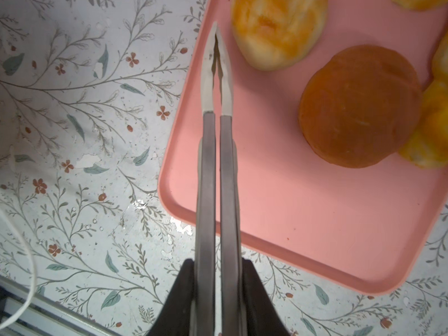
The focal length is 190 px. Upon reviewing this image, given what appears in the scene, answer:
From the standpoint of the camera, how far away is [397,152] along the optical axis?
0.190 metres

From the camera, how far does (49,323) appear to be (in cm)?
24.7

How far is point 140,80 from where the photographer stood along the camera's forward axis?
0.661 feet

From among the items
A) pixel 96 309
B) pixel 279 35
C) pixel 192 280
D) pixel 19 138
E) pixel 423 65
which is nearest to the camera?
pixel 192 280

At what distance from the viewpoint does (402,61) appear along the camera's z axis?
144 millimetres

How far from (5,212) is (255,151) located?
32.3 centimetres

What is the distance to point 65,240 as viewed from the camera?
23.2 centimetres

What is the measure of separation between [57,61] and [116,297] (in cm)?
27.3

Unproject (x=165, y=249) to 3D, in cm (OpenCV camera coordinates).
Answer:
(-6.9, 9.0, 22.4)

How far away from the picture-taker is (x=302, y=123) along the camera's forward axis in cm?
17.6

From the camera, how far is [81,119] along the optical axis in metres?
0.212

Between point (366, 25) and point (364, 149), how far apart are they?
0.382ft

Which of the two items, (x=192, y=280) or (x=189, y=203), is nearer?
(x=192, y=280)

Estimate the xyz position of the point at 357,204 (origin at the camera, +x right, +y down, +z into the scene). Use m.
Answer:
(0.139, 0.035, 0.199)

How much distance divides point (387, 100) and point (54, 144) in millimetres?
333

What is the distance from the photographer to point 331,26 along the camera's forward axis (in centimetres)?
17.9

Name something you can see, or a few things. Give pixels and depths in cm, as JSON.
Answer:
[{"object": "dark bun", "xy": [359, 106], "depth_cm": 14.4}]

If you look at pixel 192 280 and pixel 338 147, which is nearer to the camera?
pixel 192 280
